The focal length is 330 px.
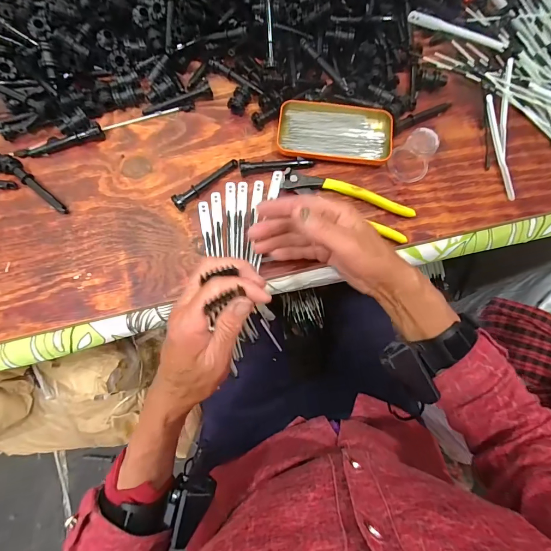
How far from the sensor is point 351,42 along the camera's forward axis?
439 mm

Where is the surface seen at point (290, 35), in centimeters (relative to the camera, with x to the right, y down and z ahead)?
(2.0, -32.5, 44.6)

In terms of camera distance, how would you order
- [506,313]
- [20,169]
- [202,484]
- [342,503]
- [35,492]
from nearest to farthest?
[342,503]
[202,484]
[20,169]
[506,313]
[35,492]

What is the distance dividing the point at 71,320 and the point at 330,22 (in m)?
0.49

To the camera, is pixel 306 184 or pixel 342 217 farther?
pixel 306 184

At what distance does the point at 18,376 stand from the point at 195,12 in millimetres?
720

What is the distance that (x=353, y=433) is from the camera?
43.6 centimetres

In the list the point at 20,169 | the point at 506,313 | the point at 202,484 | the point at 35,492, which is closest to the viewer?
the point at 202,484

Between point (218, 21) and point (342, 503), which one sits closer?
point (342, 503)

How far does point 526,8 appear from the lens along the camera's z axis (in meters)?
0.46

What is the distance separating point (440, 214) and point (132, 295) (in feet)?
1.27

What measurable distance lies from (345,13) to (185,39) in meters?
0.22

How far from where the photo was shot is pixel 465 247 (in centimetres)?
43.1

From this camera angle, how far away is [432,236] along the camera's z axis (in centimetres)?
40.9

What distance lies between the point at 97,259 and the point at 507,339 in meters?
0.65

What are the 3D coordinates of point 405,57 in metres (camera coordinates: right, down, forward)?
(0.180, -0.303, 0.457)

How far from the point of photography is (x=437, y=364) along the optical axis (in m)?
0.33

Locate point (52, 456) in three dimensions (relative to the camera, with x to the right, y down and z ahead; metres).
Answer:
(-0.667, 0.541, 0.989)

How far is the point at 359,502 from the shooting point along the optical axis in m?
0.24

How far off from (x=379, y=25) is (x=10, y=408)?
935 mm

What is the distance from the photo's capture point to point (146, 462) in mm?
289

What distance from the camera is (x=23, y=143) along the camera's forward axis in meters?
0.43

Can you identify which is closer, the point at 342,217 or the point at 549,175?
the point at 342,217
